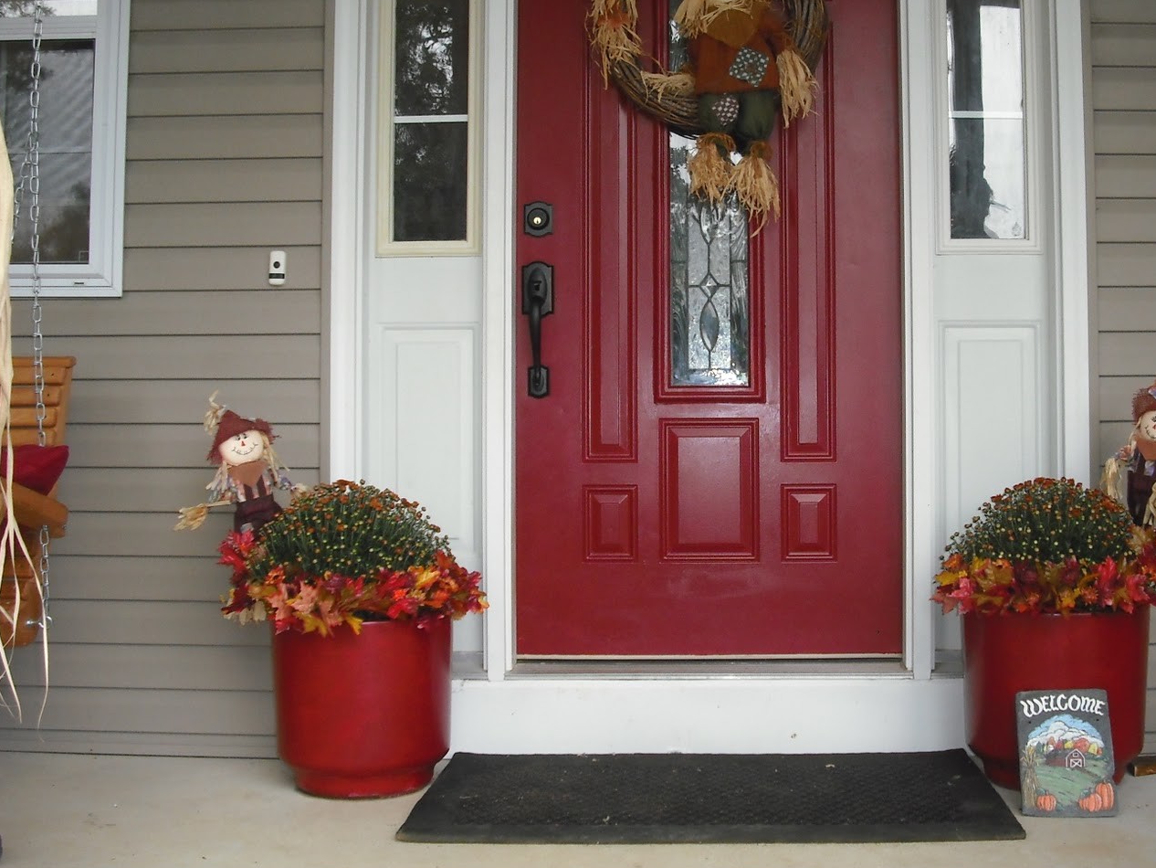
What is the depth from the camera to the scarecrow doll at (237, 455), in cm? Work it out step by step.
Edges: (215, 395), (179, 529)
True span parallel to the image plane: about 28.9 cm
Apparent span = sqrt((215 - 179)^2 + (529 - 395)^2) = 139 px
Focal length: about 1180 px
Distance = focal length * true span / apparent span = 1180 * 28.9 / 139 = 245.3 cm
